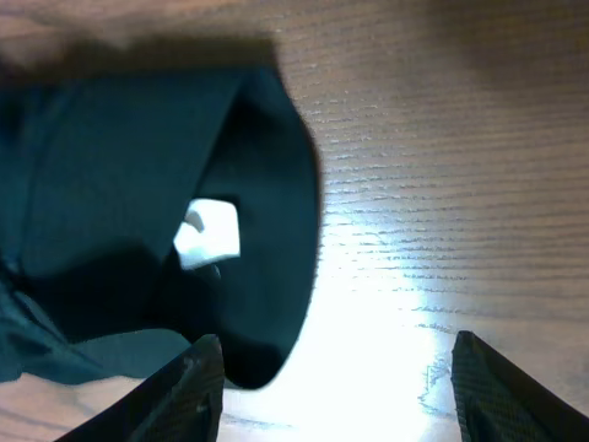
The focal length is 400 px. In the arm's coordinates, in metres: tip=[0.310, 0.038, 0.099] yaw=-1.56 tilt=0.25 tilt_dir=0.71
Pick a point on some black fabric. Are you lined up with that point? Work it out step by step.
Black fabric: at (84, 158)
Where the gripper would land: (371, 236)
Error right in the image ≈ -0.147 m
Error up in the image ≈ 0.038 m
Image right, in the arm's axes = (cos(yaw), sin(yaw)) = (cos(-1.56), sin(-1.56)) = (0.011, -1.000)
Image up, in the arm's axes = (-sin(yaw), cos(yaw)) = (1.000, 0.011)
Move = error right × image right + error up × image up = -0.147 × (0.011, -1.000) + 0.038 × (1.000, 0.011) = (0.036, 0.147) m
New position = tip + move = (0.310, 0.038) + (0.036, 0.147) = (0.346, 0.185) m
Distance to move = √(0.036² + 0.147²) = 0.151 m
Lined up (within 0.02 m)? 0.151 ≥ 0.02, so no
